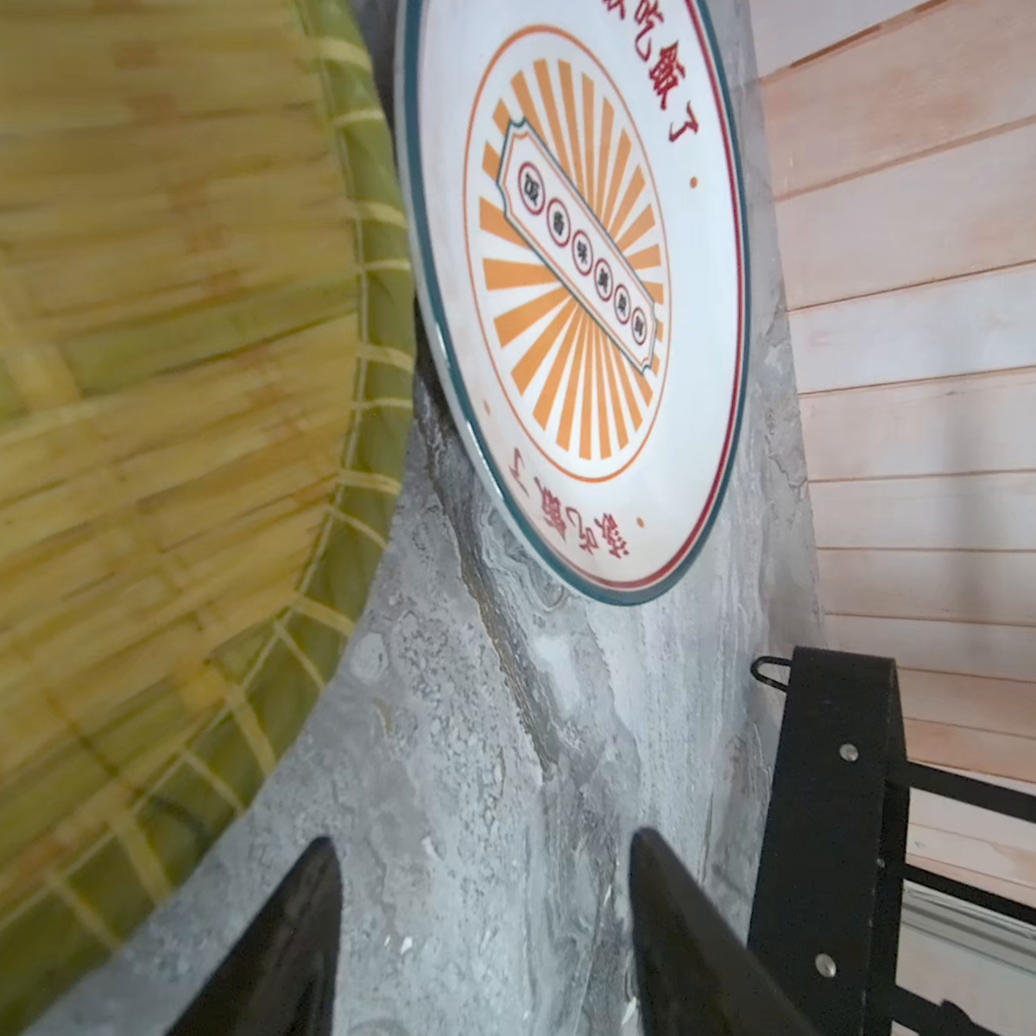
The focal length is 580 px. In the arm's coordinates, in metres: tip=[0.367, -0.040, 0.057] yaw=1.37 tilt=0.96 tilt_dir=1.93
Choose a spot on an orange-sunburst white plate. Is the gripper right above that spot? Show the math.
Orange-sunburst white plate: at (567, 138)
Spot straight below the gripper: (315, 791)
Offset right in the picture ≈ 0.081 m
Offset up in the picture ≈ 0.161 m
Picture right, in the arm's axes = (cos(yaw), sin(yaw)) = (cos(1.37), sin(1.37)) = (0.199, 0.980)
Picture up, in the arm's axes = (-sin(yaw), cos(yaw)) = (-0.980, 0.199)
Move = offset right × picture right + offset up × picture up = 0.081 × (0.199, 0.980) + 0.161 × (-0.980, 0.199) = (-0.142, 0.111) m
Goal = tip + move = (0.367, -0.040) + (-0.142, 0.111) = (0.225, 0.071) m
Length of the move = √((-0.142)² + 0.111²) = 0.180 m
Lined up (within 0.02 m)? 0.180 ≥ 0.02, so no
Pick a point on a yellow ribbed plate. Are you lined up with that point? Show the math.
Yellow ribbed plate: at (44, 329)
Spot straight below the gripper: (315, 791)
Offset right in the picture ≈ -0.049 m
Offset up in the picture ≈ 0.076 m
Picture right, in the arm's axes = (cos(yaw), sin(yaw)) = (cos(1.37), sin(1.37)) = (0.199, 0.980)
Picture up, in the arm's axes = (-sin(yaw), cos(yaw)) = (-0.980, 0.199)
Move = offset right × picture right + offset up × picture up = -0.049 × (0.199, 0.980) + 0.076 × (-0.980, 0.199) = (-0.084, -0.033) m
Goal = tip + move = (0.367, -0.040) + (-0.084, -0.033) = (0.283, -0.073) m
Length of the move = √((-0.084)² + (-0.033)²) = 0.090 m
Lined up (within 0.02 m)? 0.090 ≥ 0.02, so no
